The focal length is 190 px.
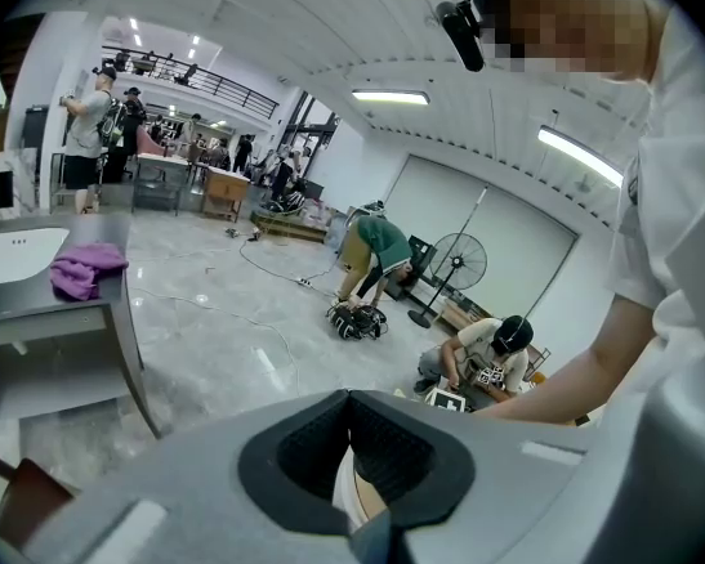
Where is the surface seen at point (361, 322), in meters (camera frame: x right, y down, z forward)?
(0.082, 0.365, 1.718)

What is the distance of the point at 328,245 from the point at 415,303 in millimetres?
2249

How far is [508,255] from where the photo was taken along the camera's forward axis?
113.08 inches

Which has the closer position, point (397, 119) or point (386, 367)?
point (386, 367)

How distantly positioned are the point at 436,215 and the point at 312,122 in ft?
18.889

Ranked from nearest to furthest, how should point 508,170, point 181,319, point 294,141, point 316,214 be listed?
point 181,319
point 508,170
point 316,214
point 294,141

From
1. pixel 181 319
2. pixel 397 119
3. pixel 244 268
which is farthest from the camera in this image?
pixel 397 119

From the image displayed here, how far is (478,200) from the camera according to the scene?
3.090 m

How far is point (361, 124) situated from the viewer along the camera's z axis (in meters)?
3.803

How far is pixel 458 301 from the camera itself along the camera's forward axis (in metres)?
3.413

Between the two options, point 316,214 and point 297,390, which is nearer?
point 297,390

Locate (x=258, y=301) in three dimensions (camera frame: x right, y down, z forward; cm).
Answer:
(-82.3, 16.8, 159.0)

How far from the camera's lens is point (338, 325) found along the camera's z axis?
1666 millimetres

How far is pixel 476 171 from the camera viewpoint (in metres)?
2.952

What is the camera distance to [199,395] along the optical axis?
2.349 ft

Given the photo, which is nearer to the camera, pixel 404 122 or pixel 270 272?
pixel 270 272

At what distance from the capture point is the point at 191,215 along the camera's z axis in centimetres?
249.1

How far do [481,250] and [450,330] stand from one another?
1596 millimetres

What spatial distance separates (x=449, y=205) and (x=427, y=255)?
1331 millimetres

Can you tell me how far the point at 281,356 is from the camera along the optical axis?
1.214 metres

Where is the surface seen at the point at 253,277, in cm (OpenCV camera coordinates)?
(-103.1, -5.7, 189.0)

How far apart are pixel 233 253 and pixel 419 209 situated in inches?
136.01

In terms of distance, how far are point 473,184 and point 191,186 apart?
5.371 m
